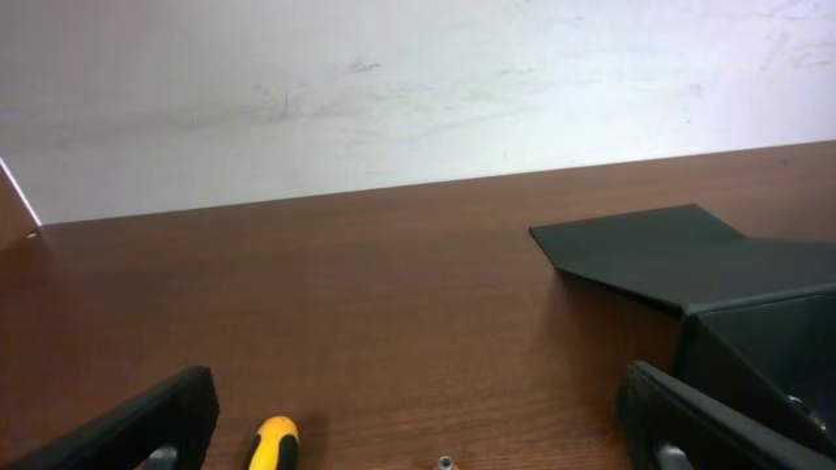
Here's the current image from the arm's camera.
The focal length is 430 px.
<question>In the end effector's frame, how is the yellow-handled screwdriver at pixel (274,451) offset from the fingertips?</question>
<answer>8.1 cm to the left, 14.1 cm down and 8.9 cm forward</answer>
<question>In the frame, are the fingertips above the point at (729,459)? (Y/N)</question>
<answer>Y</answer>
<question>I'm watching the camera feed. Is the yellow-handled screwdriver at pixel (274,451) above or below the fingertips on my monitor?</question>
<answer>below</answer>
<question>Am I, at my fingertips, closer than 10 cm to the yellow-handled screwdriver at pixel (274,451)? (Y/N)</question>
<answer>N</answer>
